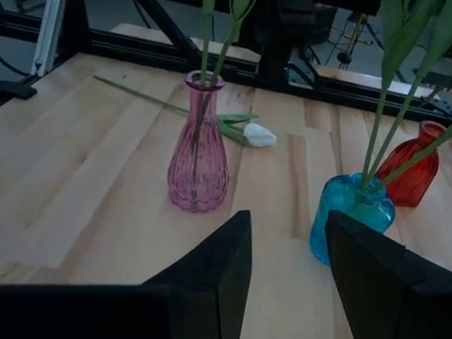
Should the hand be moved left or right to match up with the red vase at pixel column 407, row 187?

right

The pink vase at pixel column 198, row 170 — left of the gripper or not?

yep

In the photo, does the blue vase at pixel column 367, row 206 appear to the left of the hand?

nope

Tell me whether the jaws would still fall short of the red vase at pixel column 407, row 187 once pushed 600 mm along their axis.

nope

